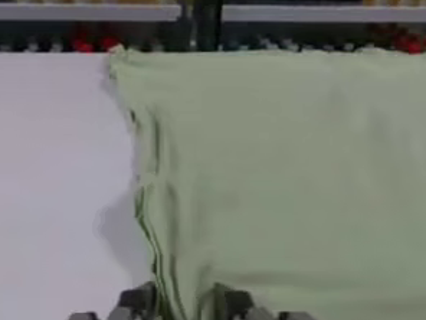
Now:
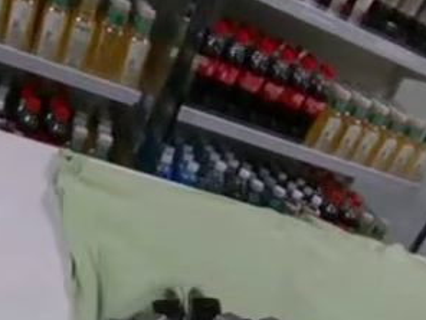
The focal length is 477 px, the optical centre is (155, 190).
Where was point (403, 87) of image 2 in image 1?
out of view
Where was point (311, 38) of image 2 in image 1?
out of view
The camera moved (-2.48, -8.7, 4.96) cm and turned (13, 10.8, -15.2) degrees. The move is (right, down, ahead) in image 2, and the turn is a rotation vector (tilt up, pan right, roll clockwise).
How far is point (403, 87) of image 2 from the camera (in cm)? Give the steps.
In image 1: out of view, so can't triangulate
Estimated depth ≈ 174.2 cm
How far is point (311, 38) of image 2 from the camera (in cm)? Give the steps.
In image 1: out of view, so can't triangulate
Estimated depth ≈ 157.9 cm
